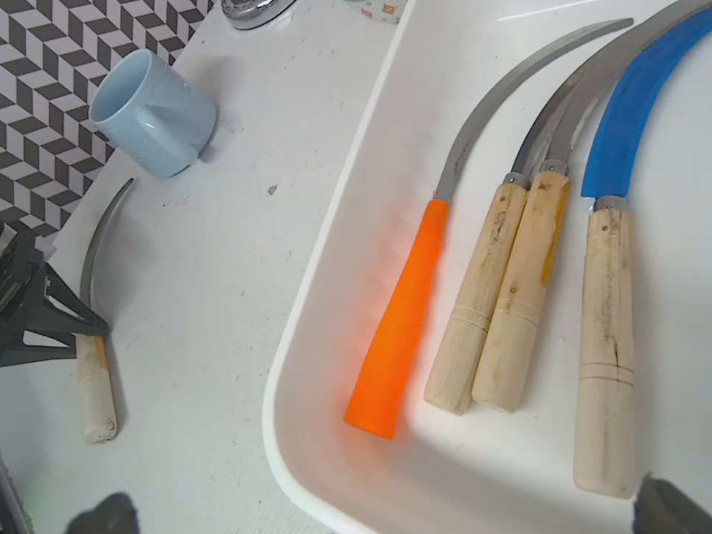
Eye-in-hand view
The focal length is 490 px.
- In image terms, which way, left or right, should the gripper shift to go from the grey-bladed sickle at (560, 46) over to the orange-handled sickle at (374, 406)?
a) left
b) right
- a)
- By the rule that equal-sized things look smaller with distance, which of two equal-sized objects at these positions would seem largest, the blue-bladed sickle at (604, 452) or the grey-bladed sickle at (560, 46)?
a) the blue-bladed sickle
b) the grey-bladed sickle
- a)
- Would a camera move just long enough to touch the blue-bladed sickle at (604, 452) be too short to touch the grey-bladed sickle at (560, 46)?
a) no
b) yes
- b)
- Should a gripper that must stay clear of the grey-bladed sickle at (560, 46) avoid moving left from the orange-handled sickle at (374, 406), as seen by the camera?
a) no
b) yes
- a)
